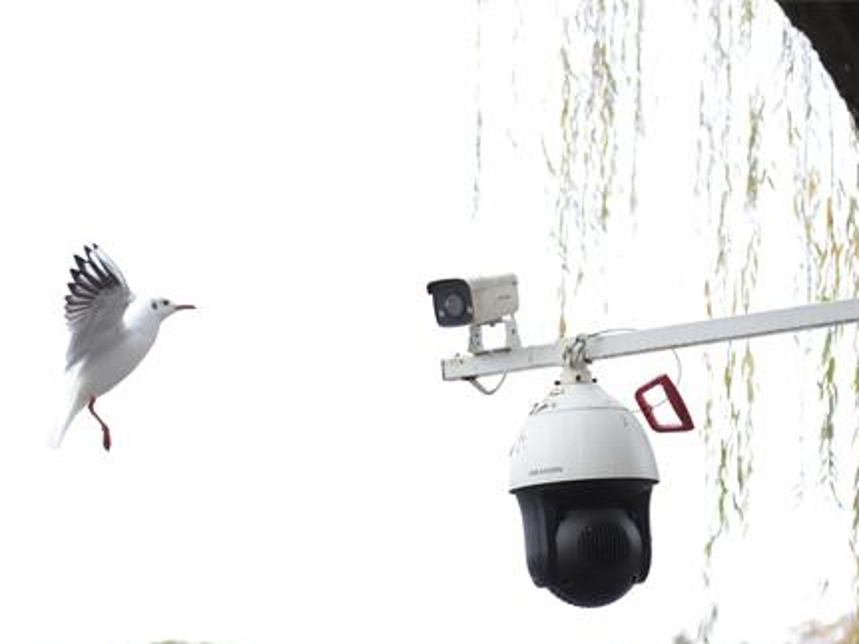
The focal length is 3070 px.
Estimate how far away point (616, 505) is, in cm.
471.7
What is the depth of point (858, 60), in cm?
357.7
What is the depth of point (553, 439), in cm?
469.0
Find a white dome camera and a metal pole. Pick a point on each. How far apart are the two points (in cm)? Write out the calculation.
White dome camera: pixel (584, 493), depth: about 470.7 cm
Metal pole: pixel (702, 331), depth: about 465.6 cm
Difference in the image plane: about 30.3 cm
Depth difference = 470.7 - 465.6 = 5.1 cm
Total distance = sqrt(difference in the image plane^2 + depth difference^2) = sqrt(30.3^2 + 5.1^2) = 30.7 cm
